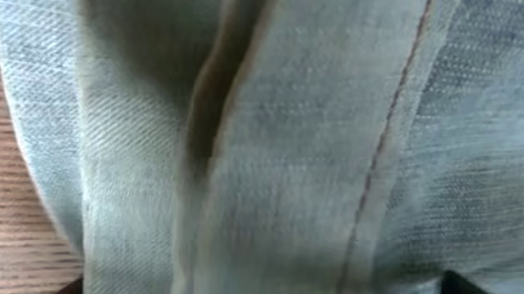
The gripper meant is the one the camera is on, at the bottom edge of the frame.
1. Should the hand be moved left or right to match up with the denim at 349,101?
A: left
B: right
B
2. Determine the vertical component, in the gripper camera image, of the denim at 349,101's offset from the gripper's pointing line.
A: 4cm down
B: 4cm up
B
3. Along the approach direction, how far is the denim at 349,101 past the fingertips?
2cm
